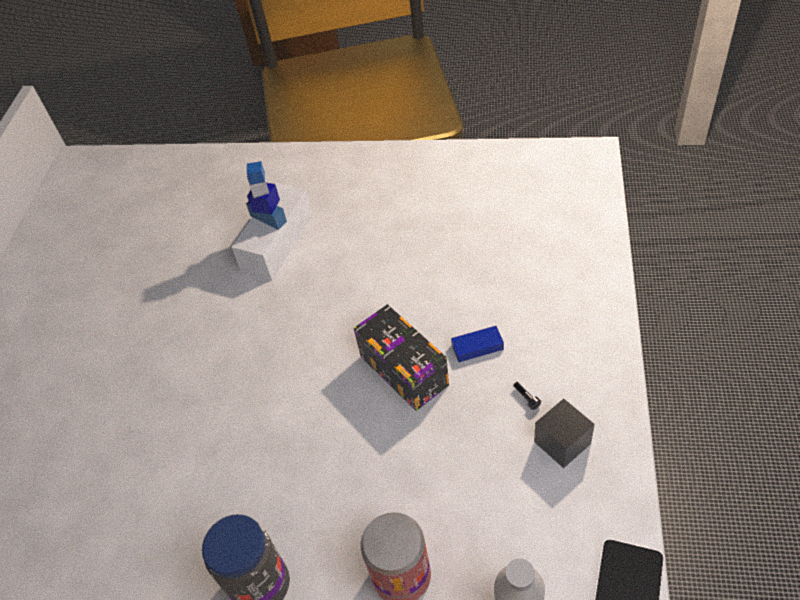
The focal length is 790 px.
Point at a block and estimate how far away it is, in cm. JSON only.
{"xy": [265, 200], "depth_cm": 126.0}
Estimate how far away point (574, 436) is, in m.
1.02
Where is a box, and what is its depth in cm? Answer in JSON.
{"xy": [402, 356], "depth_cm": 110.5}
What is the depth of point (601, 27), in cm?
275.4
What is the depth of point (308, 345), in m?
1.23
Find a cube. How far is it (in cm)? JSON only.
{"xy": [255, 172], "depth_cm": 122.4}
